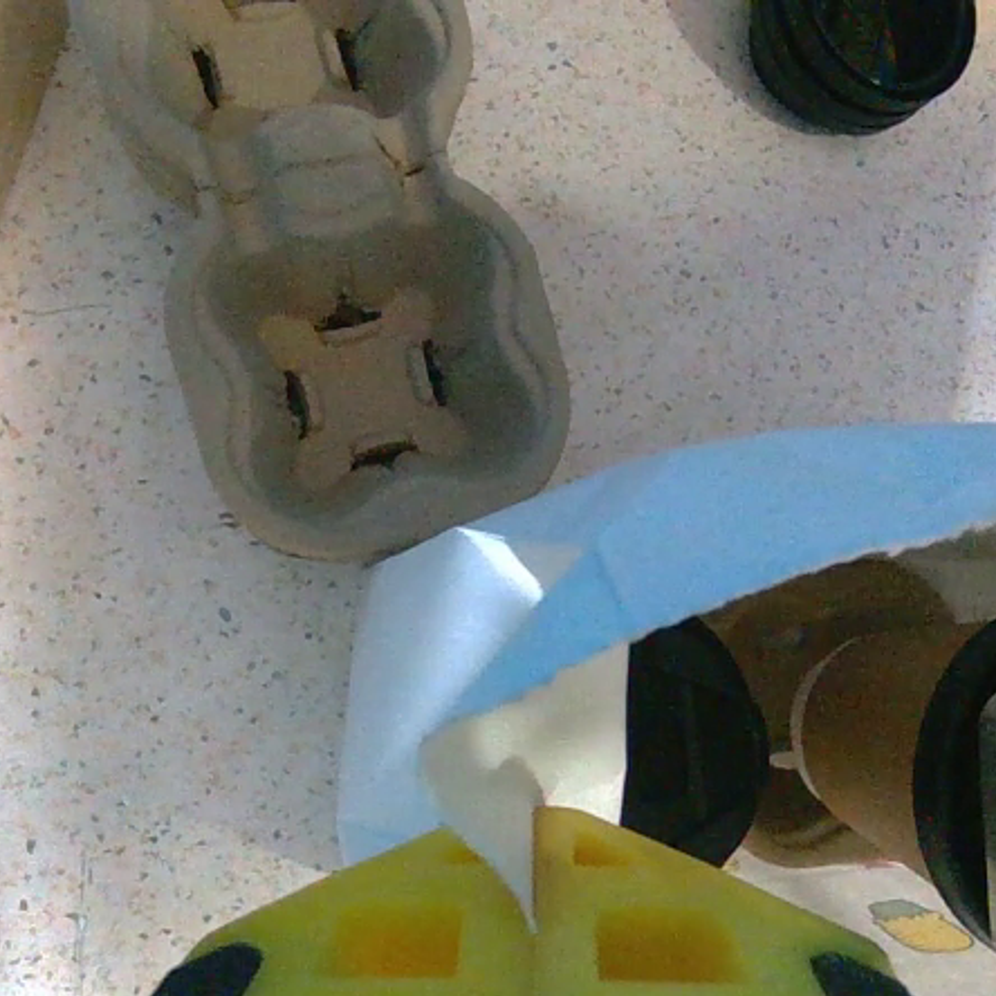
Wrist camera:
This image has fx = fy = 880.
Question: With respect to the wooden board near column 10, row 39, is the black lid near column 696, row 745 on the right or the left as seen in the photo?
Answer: right

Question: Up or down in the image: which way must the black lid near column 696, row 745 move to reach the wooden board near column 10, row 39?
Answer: up

